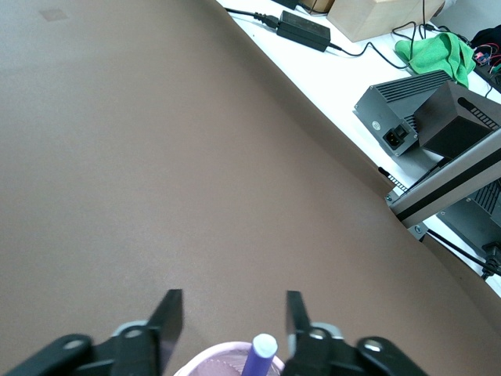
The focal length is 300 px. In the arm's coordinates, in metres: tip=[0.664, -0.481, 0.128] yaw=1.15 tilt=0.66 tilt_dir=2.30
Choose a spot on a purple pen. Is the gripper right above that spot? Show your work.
Purple pen: at (258, 356)
Where the gripper would land: (198, 328)
Offset right in the picture ≈ 0.011 m
Offset up in the picture ≈ -0.025 m
Picture right, in the arm's axes = (cos(yaw), sin(yaw)) = (cos(1.15), sin(1.15)) = (0.408, 0.913)
Picture up, in the arm's axes = (-sin(yaw), cos(yaw)) = (-0.913, 0.408)
Move = offset right * picture right + offset up * picture up = 0.011 * (0.408, 0.913) + (-0.025) * (-0.913, 0.408) = (0.027, 0.000) m
Goal = tip + move = (0.664, -0.481) + (0.027, 0.000) = (0.691, -0.481) m
Length of the move = sqrt(0.027^2 + 0.000^2) = 0.027 m
Lined up (within 0.02 m)? 0.027 >= 0.02, so no
